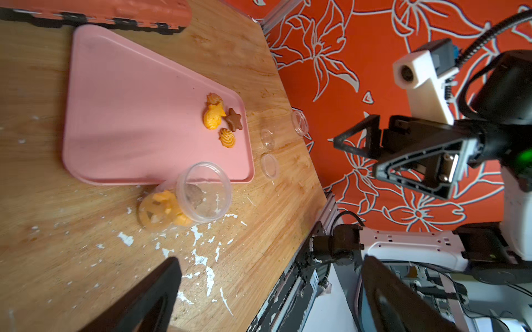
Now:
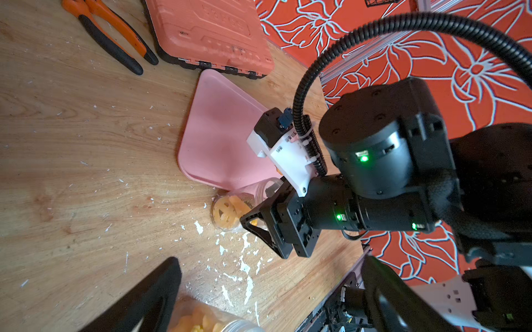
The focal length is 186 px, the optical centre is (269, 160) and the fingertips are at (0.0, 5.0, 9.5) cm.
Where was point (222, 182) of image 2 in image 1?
[146, 177]
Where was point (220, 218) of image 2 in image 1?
[151, 222]
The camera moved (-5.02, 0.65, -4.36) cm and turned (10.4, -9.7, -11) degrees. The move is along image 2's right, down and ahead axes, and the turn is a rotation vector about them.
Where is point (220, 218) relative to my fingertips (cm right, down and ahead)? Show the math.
In image 1: (151, 222)
Lens distortion: small
With the camera's turn undone = (151, 222) rotated by (-10.4, 9.7, 11) degrees = (173, 233)
Parallax in x = 173 - 220 = -47 px
Pixels from centre = 173 - 269 = -96 px
Depth = (focal length * move right - pixels from centre * move ahead) / parallax = (186 * (-5.02) - (-96) * (-4.36)) / (-47) = (-933.72 - 418.56) / (-47) = -1352.28 / (-47) = 28.8 cm
Right of the camera: about -7.5 cm
Down from the camera: about 8.4 cm
From the fingertips = (right, down, depth) - fingertips = (-7.5, 8.4, 28.8) - (0.0, 5.0, 9.5) = (-7.5, 3.4, 19.3) cm
Between the fingers? no
